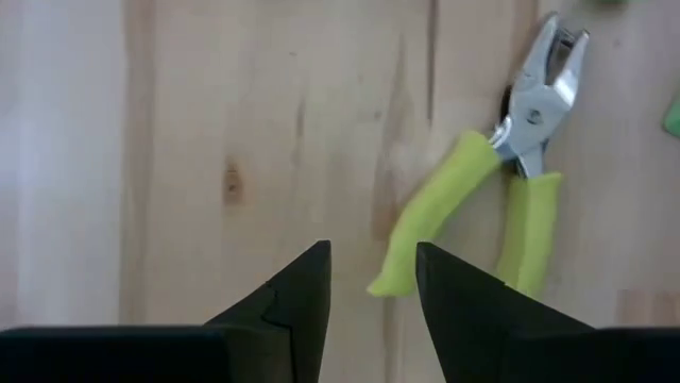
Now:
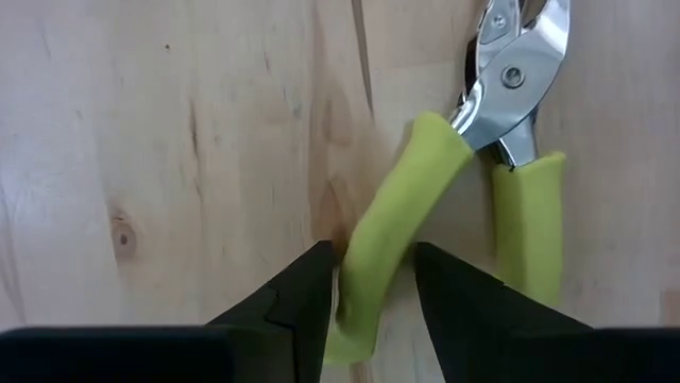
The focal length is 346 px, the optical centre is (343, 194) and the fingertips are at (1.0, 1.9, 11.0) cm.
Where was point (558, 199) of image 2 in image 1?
[555, 204]
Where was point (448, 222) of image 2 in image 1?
[474, 213]
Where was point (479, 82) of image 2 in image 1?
[510, 116]
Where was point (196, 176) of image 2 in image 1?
[295, 149]
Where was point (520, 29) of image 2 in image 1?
[543, 85]
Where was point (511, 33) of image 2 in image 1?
[537, 87]
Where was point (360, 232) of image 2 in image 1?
[408, 212]
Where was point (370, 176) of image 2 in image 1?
[421, 170]
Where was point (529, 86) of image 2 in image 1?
[544, 124]
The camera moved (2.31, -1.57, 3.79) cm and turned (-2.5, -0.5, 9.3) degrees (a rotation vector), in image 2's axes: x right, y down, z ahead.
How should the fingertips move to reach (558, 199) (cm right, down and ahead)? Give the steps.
Same point in image 1: (555, 204)
Lens distortion: small
Corrected for the turn = (555, 204) rotated by (2.5, 0.5, -9.3) degrees = (557, 154)
Shift in y = 154 − 199 = -45 px
Pixels from centre = 154 − 194 = -40 px
Depth = (focal length × move down − pixels from centre × move ahead) ÷ shift = (346 × (-1.57) − (-40) × 3.79) ÷ (-45) = (-543.22 − (-151.6)) ÷ (-45) = -391.62 ÷ (-45) = 8.7 cm
Right of the camera = (x − centre x) × depth ÷ focal length = (558 − 343) × 8.7 ÷ 346 = 5.4 cm
Down from the camera = (y − centre y) × depth ÷ focal length = (199 − 194) × 8.7 ÷ 346 = 0.1 cm
From the fingertips = (right, down, depth) − fingertips = (5.4, 0.1, 8.7) − (1.0, 1.9, 11.0) = (4.4, -1.8, -2.3) cm
If I closed now, would that point be between the fingertips? no
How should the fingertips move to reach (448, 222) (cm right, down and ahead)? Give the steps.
Same point in image 1: (474, 213)
Lens distortion: small
Corrected for the turn = (474, 213) rotated by (2.5, 0.5, -9.3) degrees = (478, 176)
Shift in y = 176 − 222 = -46 px
Pixels from centre = 176 − 194 = -18 px
Depth = (focal length × move down − pixels from centre × move ahead) ÷ shift = (346 × (-1.57) − (-18) × 3.79) ÷ (-46) = (-543.22 − (-68.22)) ÷ (-46) = -475 ÷ (-46) = 10.3 cm
Right of the camera = (x − centre x) × depth ÷ focal length = (448 − 343) × 10.3 ÷ 346 = 3.1 cm
Down from the camera = (y − centre y) × depth ÷ focal length = (222 − 194) × 10.3 ÷ 346 = 0.8 cm
From the fingertips = (right, down, depth) − fingertips = (3.1, 0.8, 10.3) − (1.0, 1.9, 11.0) = (2.1, -1.1, -0.7) cm
If I closed now, would that point be between the fingertips? maybe
